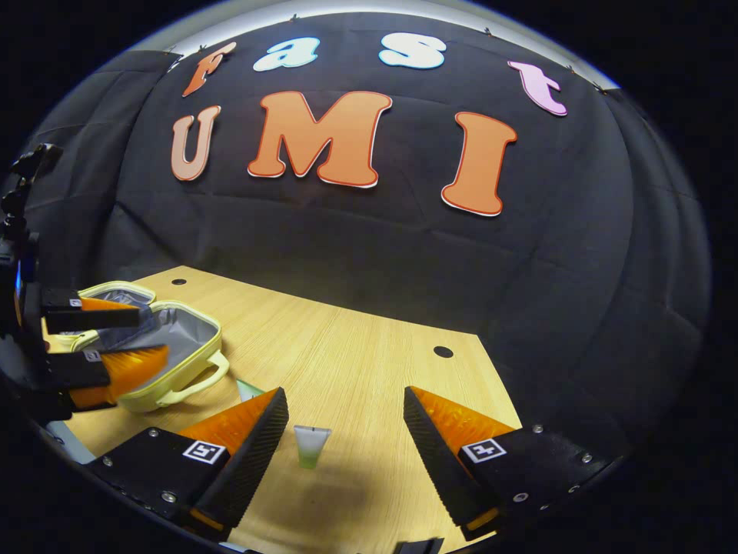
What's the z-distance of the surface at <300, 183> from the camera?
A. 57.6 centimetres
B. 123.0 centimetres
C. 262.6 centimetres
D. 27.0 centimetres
A
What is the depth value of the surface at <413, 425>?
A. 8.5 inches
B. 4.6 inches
B
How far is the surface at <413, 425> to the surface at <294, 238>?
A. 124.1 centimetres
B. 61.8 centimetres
B
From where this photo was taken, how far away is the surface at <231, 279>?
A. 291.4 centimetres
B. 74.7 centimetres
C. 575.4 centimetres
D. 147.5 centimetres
B
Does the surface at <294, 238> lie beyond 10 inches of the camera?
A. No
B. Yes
B
